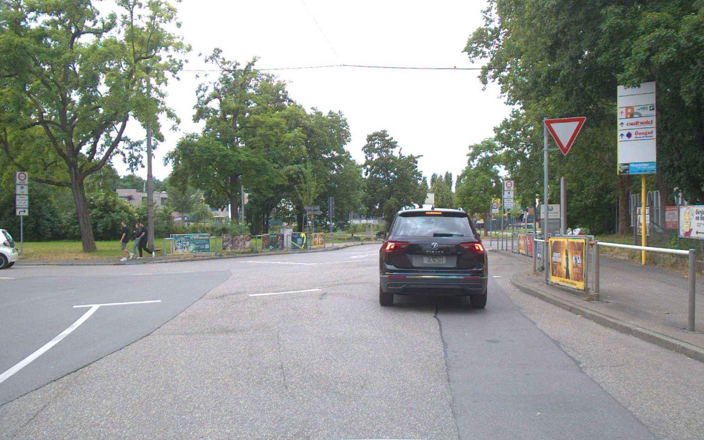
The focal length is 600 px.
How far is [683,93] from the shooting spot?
45.6ft

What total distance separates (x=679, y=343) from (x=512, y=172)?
34.9m

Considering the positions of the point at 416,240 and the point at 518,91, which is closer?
the point at 416,240

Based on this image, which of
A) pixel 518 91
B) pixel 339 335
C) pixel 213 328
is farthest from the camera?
pixel 518 91

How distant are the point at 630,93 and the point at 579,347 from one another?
12989 mm

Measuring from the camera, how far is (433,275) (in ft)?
30.5

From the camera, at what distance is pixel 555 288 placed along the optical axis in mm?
11544

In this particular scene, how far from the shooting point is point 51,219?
157 feet

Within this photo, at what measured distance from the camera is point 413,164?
225 ft

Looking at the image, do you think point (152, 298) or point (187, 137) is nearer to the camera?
point (152, 298)

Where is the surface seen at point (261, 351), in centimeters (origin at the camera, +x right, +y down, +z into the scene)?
(-102, 142, 686)

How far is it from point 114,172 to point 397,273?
2941cm

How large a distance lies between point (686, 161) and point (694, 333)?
40.0 feet

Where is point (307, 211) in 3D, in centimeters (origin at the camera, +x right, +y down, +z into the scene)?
(-402, -70, 5482)

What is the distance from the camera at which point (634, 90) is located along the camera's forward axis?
57.5 feet

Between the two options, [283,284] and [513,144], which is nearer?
[283,284]

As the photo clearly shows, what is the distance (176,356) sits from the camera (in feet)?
21.6

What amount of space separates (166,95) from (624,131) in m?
20.9

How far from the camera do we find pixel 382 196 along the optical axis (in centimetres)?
6836

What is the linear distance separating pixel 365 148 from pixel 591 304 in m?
63.1

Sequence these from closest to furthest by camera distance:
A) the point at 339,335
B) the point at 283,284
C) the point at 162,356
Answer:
the point at 162,356 → the point at 339,335 → the point at 283,284

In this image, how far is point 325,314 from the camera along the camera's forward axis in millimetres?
9095

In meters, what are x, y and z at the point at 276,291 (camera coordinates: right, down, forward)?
(-1.53, 1.38, 12.32)
